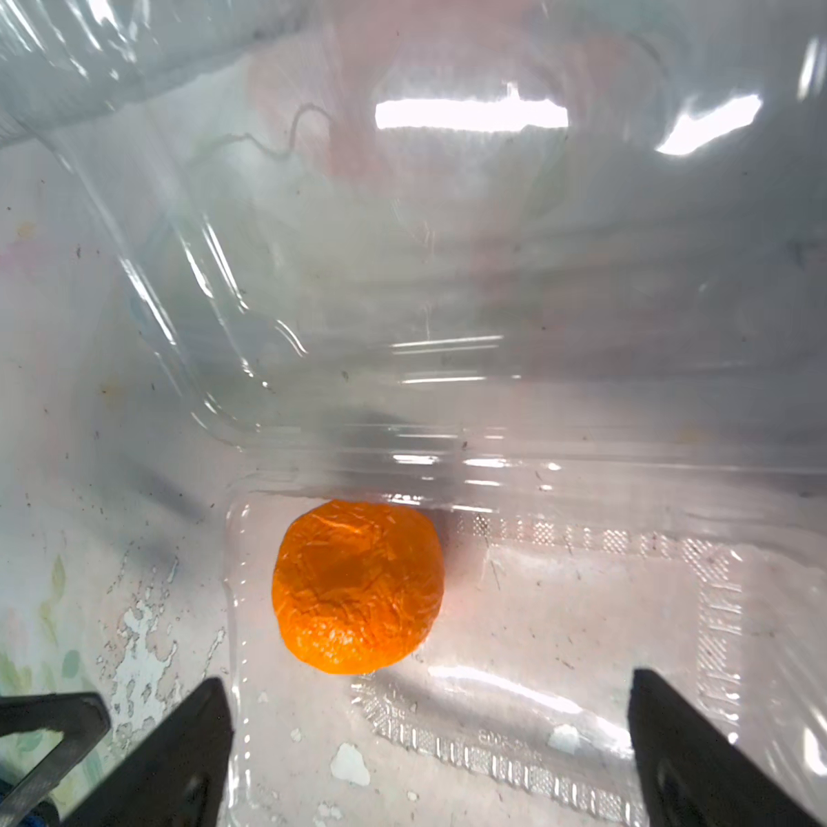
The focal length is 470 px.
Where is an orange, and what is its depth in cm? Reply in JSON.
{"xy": [358, 575], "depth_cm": 13.4}
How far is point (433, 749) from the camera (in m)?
0.187
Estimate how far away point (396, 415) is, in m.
0.190
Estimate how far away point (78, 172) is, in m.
0.289
